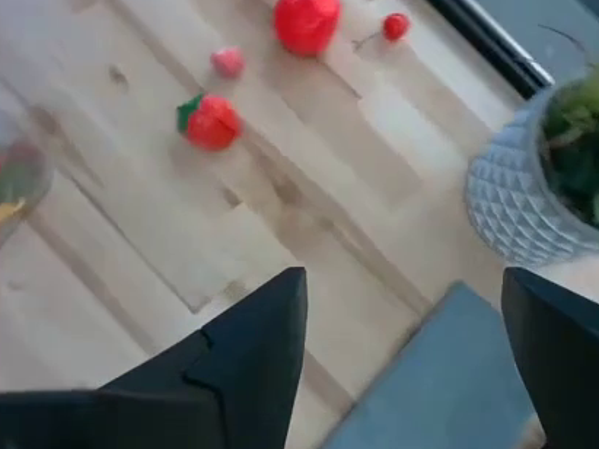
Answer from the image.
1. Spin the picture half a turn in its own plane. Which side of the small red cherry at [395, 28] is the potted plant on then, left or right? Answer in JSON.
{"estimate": "left"}
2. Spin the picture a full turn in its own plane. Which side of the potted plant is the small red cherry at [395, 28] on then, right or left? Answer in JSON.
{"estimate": "left"}
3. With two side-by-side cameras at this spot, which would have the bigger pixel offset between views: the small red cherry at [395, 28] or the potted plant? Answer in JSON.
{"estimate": "the potted plant"}
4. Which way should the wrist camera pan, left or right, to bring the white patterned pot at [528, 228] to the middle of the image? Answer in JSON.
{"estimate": "right"}
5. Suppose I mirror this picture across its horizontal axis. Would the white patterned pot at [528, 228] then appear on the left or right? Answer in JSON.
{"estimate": "right"}
